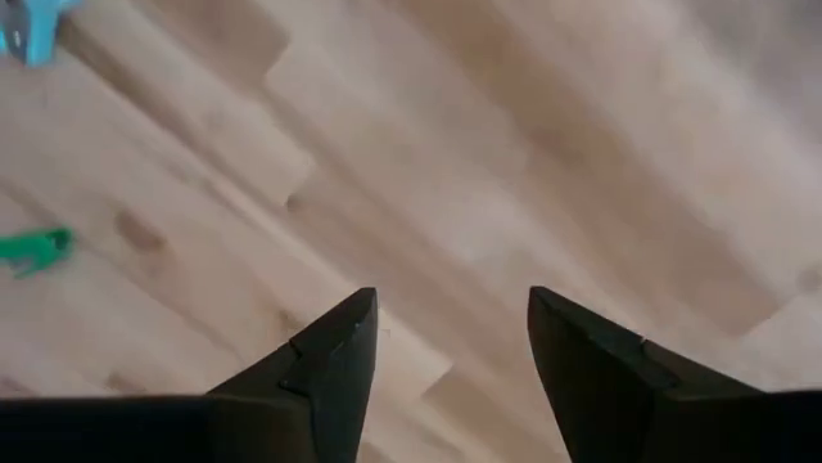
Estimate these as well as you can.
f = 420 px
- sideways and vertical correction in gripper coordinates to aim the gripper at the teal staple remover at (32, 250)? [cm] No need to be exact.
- To line the gripper up with the teal staple remover at (32, 250) in its own frame, it should move 24 cm to the left and 4 cm down.
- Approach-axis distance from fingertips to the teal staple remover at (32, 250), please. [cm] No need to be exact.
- The teal staple remover at (32, 250) is 13 cm ahead.
